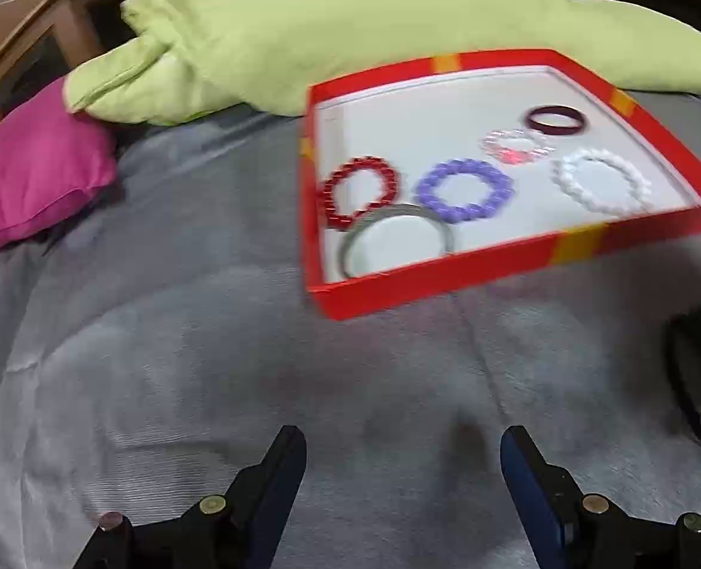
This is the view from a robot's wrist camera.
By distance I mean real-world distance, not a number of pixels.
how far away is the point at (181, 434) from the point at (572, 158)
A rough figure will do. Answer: It's about 0.29 m.
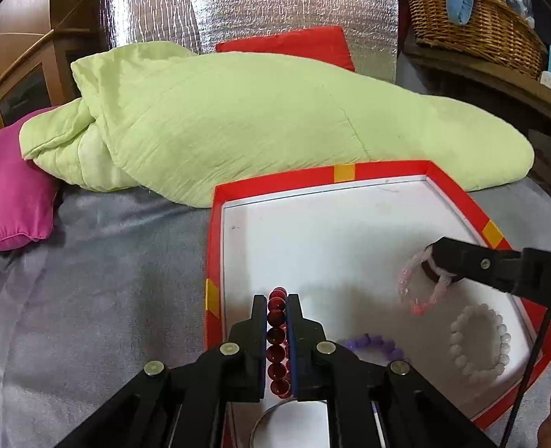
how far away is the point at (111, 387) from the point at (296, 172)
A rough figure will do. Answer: It's about 0.26 m.
